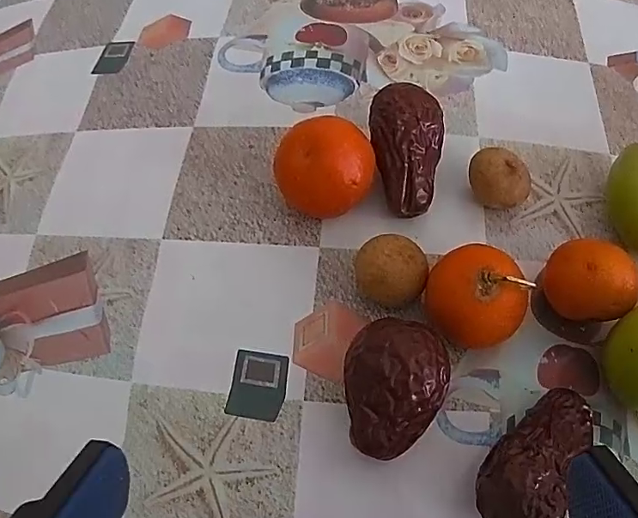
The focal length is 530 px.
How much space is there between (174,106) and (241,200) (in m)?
0.072

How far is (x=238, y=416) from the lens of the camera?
7.20 inches

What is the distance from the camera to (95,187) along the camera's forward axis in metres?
0.234

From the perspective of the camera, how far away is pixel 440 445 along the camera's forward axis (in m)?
0.174

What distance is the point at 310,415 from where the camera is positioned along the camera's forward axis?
0.181 meters

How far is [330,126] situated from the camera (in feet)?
0.643

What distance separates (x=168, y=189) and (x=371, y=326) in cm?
11.6

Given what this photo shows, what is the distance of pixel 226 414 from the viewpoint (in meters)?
0.184

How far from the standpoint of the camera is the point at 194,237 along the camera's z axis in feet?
0.712

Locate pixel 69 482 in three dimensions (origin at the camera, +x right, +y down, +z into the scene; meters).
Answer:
(-0.047, 0.041, 0.085)

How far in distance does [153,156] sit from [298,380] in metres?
0.128

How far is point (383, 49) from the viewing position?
25.7cm

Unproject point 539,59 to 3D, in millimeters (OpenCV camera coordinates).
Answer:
(116, -108, 250)

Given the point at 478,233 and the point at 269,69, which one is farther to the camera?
the point at 269,69

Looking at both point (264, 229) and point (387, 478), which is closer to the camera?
point (387, 478)

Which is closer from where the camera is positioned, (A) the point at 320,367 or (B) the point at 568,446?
(B) the point at 568,446

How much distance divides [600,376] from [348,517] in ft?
0.361

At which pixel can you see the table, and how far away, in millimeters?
[197, 211], 222 millimeters
